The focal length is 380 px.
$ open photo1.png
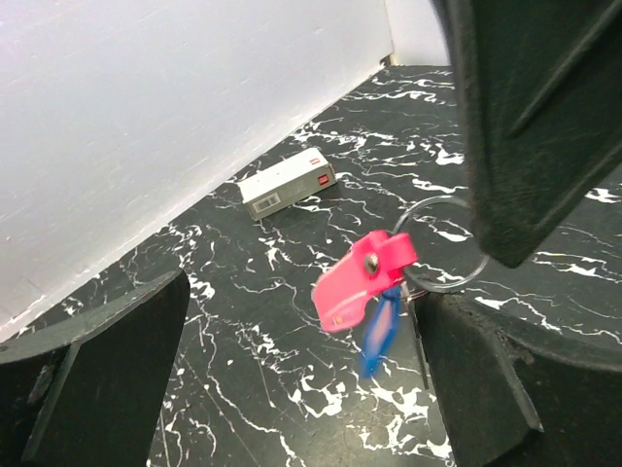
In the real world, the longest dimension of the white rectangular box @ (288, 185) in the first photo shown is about 11.4 cm.
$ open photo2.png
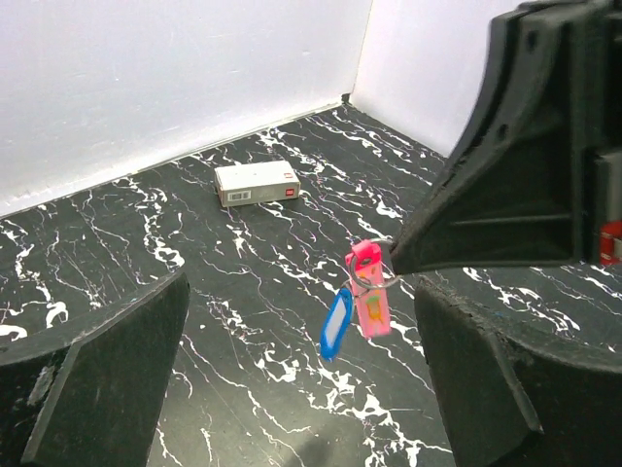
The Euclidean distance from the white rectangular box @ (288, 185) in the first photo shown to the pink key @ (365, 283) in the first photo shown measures 33.9 cm.
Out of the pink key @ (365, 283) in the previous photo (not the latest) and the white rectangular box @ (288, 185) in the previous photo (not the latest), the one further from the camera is the white rectangular box.
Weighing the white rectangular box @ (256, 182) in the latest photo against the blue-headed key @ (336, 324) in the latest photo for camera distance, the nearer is the blue-headed key.
